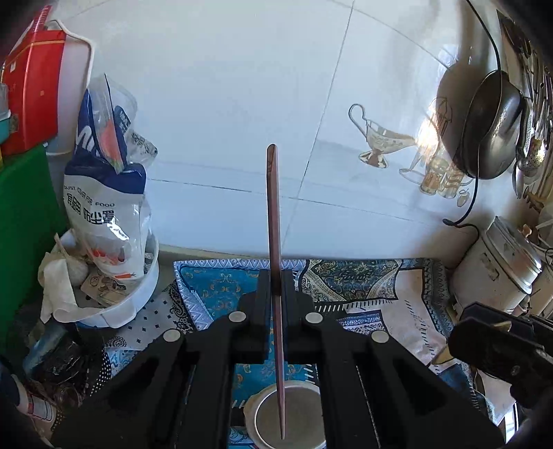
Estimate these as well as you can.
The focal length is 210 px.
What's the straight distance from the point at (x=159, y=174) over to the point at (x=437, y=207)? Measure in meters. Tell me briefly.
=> Just about 0.508 meters.
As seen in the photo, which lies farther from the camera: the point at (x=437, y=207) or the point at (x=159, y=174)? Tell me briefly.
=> It's the point at (x=437, y=207).
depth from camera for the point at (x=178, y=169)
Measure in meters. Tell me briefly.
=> Roughly 0.265 meters from the viewpoint.
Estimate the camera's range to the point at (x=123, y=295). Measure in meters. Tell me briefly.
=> I'd estimate 0.209 meters.
